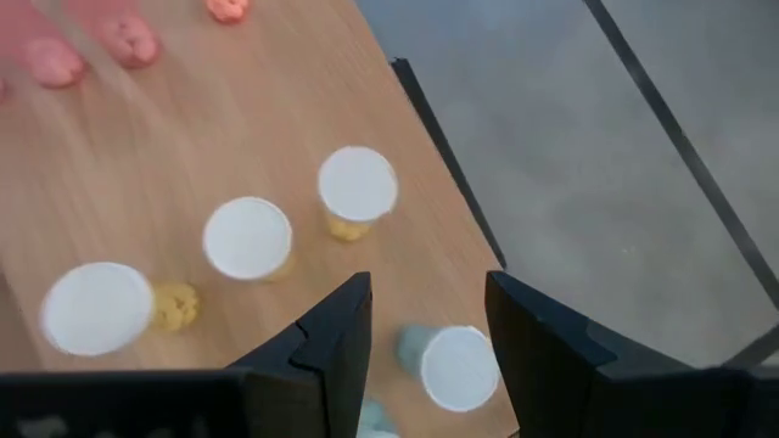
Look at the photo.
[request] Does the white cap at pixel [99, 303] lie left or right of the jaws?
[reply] Left.
